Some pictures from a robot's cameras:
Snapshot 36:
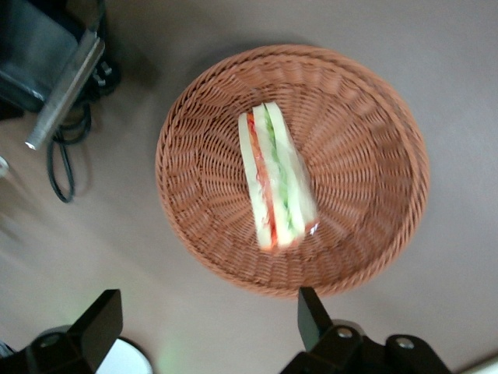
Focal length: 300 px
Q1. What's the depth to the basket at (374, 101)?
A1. Somewhere near 29.3 centimetres.

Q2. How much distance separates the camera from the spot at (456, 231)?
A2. It's 36.4 centimetres away.

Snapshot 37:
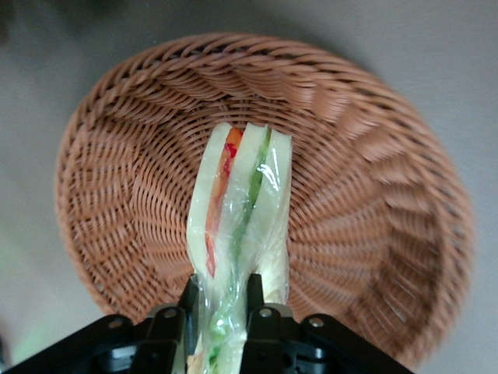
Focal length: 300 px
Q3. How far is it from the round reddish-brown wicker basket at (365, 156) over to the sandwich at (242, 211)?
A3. Around 9.4 centimetres.

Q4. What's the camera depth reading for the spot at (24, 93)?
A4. 25.9 centimetres.

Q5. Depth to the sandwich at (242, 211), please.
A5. Its depth is about 16.2 centimetres.

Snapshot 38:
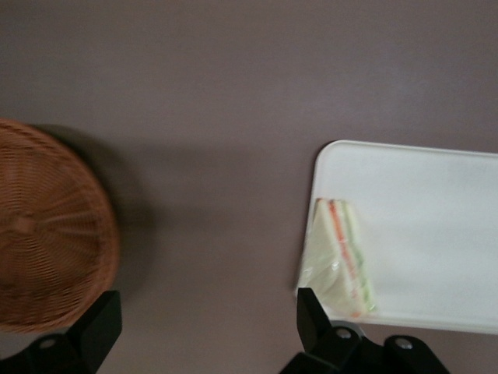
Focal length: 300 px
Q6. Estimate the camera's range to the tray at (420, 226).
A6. It's about 42.4 centimetres away.

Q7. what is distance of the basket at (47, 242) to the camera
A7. That's 42.7 centimetres.

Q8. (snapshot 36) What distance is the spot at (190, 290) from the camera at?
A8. 48.7 centimetres.

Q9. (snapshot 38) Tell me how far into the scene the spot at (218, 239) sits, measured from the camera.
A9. I'd say 43.7 centimetres.

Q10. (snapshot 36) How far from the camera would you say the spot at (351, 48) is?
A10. Maybe 31.2 centimetres.

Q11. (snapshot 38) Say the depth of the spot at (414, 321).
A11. It's 45.4 centimetres away.

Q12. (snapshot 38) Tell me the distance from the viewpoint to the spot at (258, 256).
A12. The depth is 44.1 centimetres.

